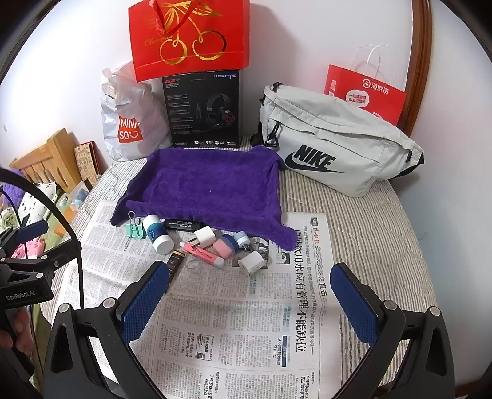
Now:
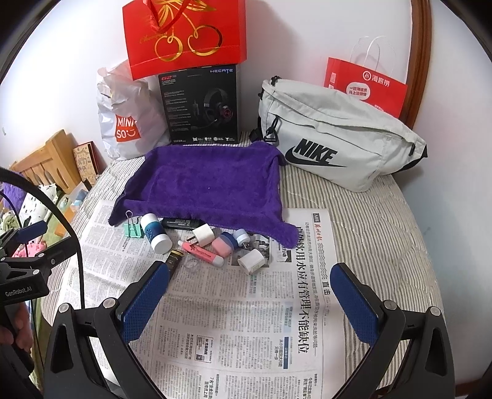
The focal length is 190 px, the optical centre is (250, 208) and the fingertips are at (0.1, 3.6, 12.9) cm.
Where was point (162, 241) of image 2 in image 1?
[164, 241]
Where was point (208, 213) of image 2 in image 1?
[209, 215]
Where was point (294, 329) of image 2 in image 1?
[292, 329]
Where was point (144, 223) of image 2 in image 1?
[146, 224]
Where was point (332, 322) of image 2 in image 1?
[328, 322]
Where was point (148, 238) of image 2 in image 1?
[150, 239]
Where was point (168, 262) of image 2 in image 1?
[170, 263]
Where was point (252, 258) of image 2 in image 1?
[252, 260]
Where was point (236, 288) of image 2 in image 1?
[237, 289]
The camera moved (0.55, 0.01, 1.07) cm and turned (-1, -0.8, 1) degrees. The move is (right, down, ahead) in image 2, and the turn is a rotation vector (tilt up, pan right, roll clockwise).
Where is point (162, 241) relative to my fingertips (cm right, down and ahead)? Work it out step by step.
Match in image 1: (164, 241)
Lens distortion: small
With the camera's turn undone = (164, 241) rotated by (1, 0.8, -1) degrees = (168, 239)
Shift in x = 168 - 162 = 6 px, too small to triangulate
Depth: about 28.2 cm
Right of the camera: about -14.3 cm
Down from the camera: about 5.3 cm
From the fingertips = (right, down, depth) - fingertips = (-14.3, 5.3, 28.2) - (0.1, 3.6, 12.9) = (-14.4, 1.7, 15.3) cm
Between the fingers? no
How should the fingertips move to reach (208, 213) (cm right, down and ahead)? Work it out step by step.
Match in image 1: (209, 215)
Lens distortion: small
With the camera's turn undone = (209, 215) rotated by (1, 0.8, -1) degrees = (212, 212)
Shift in x = 212 - 208 = 4 px, too small to triangulate
Depth: about 31.6 cm
Right of the camera: about -7.1 cm
Down from the camera: about 0.7 cm
From the fingertips = (right, down, depth) - fingertips = (-7.1, 0.7, 31.6) - (0.1, 3.6, 12.9) = (-7.2, -2.9, 18.7) cm
Between the fingers? no
